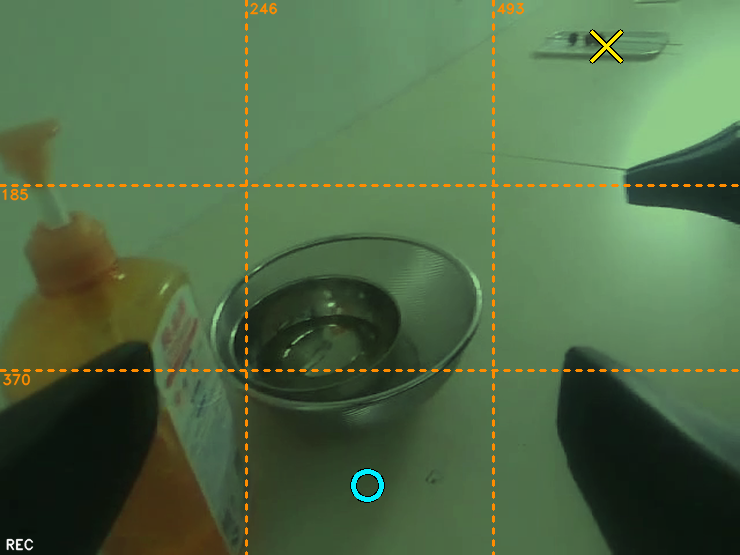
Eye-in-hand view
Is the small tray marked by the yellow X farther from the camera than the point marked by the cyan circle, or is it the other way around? The small tray marked by the yellow X.
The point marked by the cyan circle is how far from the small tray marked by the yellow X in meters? 1.068 m.
